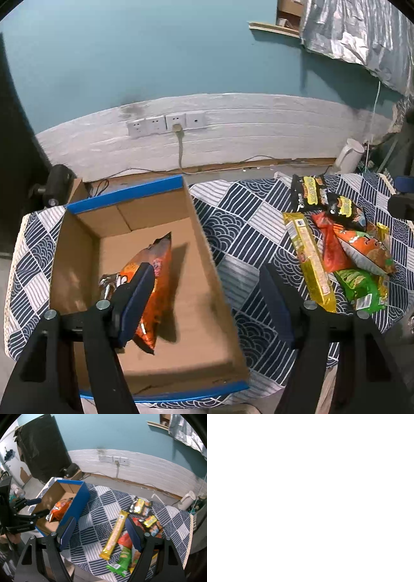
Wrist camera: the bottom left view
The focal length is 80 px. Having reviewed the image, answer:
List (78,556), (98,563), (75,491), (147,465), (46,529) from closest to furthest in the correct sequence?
(98,563) < (78,556) < (46,529) < (75,491) < (147,465)

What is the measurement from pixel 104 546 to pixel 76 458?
1.107 metres

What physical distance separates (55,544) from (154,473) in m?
0.898

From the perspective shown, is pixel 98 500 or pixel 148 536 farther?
pixel 98 500

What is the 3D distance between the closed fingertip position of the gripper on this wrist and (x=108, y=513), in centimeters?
23.6

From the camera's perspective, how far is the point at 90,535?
0.308m

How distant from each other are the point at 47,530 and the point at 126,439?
2.913ft

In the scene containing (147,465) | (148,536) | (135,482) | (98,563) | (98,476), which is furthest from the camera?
(98,476)

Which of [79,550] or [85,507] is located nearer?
[79,550]

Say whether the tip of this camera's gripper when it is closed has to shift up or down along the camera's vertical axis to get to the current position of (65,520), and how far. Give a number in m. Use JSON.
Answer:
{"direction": "down", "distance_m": 0.051}

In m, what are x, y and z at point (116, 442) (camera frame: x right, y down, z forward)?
(0.149, -0.515, 0.610)

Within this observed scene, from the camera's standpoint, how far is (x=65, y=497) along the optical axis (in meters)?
0.491

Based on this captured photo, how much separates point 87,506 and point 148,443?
0.691 metres

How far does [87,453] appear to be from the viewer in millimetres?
860

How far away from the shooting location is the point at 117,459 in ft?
2.504

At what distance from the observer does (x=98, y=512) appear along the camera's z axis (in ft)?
1.188

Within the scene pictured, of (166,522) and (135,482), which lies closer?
(166,522)

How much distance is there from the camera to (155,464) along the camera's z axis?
0.583 metres

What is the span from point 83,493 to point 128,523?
30.4 centimetres

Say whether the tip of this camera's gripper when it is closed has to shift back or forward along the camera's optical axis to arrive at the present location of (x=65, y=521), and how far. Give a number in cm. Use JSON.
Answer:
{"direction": "forward", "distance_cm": 14.3}

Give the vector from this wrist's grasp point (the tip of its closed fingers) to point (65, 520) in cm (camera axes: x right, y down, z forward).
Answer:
(-13.3, 4.9, 14.1)

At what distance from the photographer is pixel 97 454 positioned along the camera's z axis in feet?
2.667

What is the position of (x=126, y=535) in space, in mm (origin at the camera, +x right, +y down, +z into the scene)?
(102, 149, 278)

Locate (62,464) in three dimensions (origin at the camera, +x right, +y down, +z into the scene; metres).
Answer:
(-0.532, -0.466, 0.983)

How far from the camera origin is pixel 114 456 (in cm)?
74.3

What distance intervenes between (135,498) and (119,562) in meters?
0.271

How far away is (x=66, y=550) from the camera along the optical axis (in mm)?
279
